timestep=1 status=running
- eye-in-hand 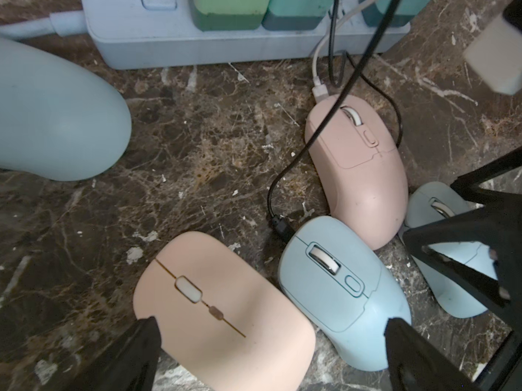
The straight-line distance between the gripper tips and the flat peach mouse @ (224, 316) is 4 cm.
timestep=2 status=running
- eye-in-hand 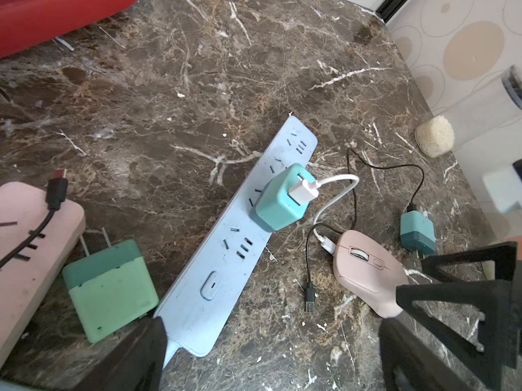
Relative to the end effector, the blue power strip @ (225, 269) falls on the left.
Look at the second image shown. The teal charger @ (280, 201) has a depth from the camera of 18 cm.
